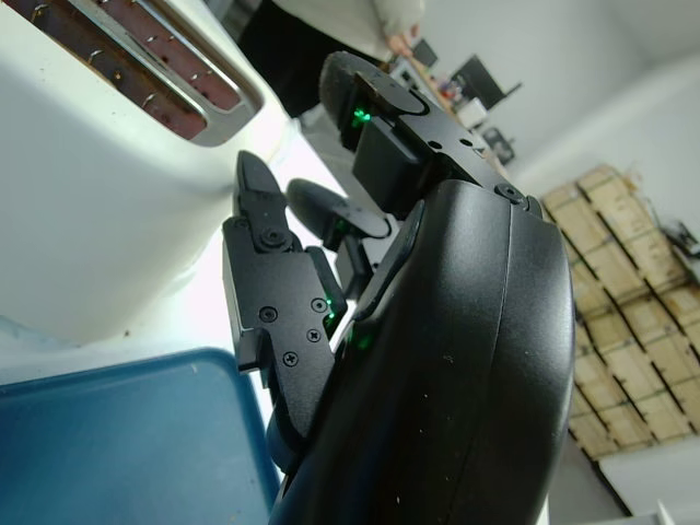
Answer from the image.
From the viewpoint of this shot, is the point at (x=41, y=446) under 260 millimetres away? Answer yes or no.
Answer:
yes
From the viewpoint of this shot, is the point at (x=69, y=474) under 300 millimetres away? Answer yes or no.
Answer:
yes
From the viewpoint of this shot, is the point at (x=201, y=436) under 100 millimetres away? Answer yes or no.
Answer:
no
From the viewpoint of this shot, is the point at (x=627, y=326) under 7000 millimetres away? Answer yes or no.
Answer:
yes
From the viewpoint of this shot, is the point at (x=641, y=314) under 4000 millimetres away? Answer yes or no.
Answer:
yes
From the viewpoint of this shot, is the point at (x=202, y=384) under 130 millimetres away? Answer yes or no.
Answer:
no
